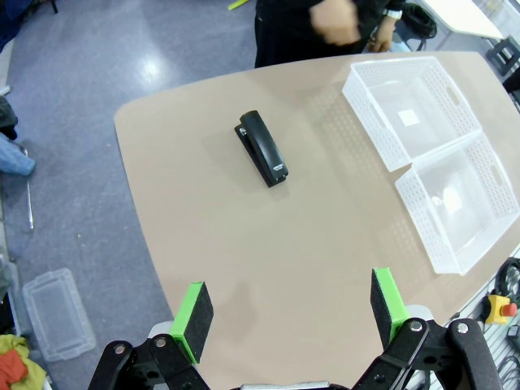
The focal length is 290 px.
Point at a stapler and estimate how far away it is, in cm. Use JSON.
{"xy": [263, 149], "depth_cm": 43.5}
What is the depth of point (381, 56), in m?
0.62
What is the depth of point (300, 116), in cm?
52.2
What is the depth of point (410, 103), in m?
0.59
